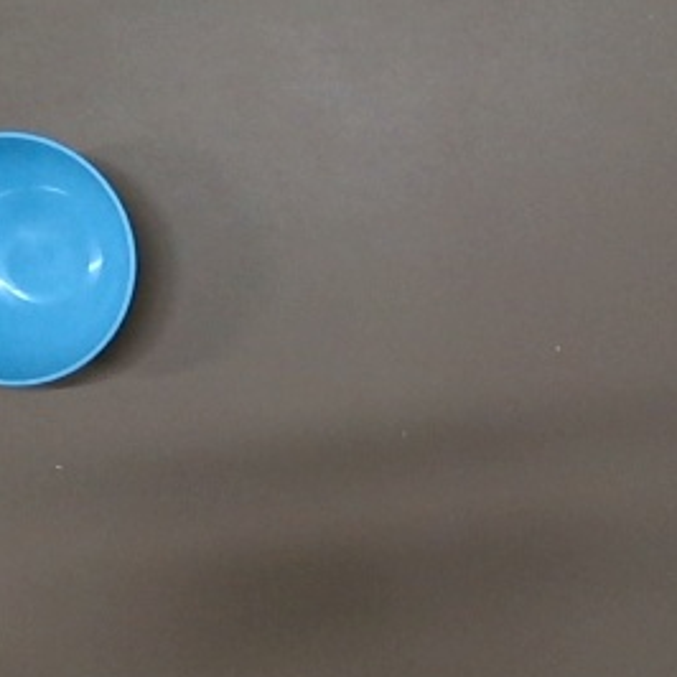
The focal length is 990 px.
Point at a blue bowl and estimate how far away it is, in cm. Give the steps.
Position in the image: (11, 263)
Opposite edges: (11, 133), (11, 385)
Apparent size = 385 - 133 = 252 px
Actual size ≈ 13.6 cm
Distance from the camera = focal length · actual size / apparent size = 990 · 13.6 / 252 = 53.4 cm
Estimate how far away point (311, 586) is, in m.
0.589
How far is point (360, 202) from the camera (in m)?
0.562
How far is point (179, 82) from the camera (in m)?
0.557
